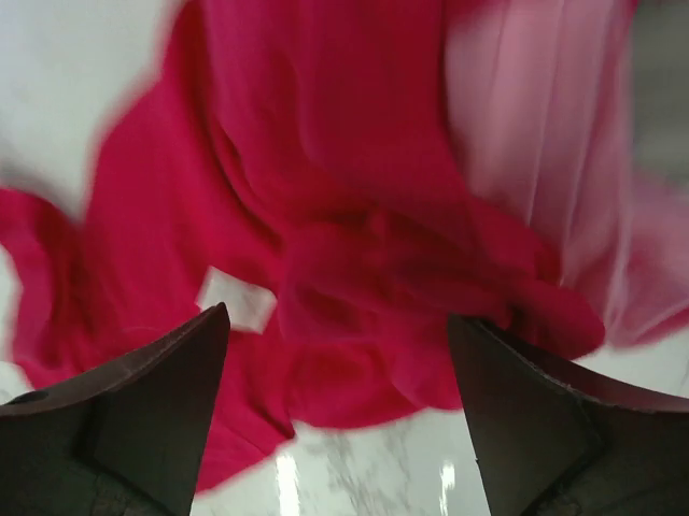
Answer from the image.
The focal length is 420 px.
In the image, to move the crimson cloth located at [264, 188] to the white label, is the direction down or up?

Down.

Should the gripper translate right or left in the image frame to increase separation from the white label?

Right.

Lateral avoidance of the crimson cloth located at [264, 188]: which direction should the gripper move?

Right.

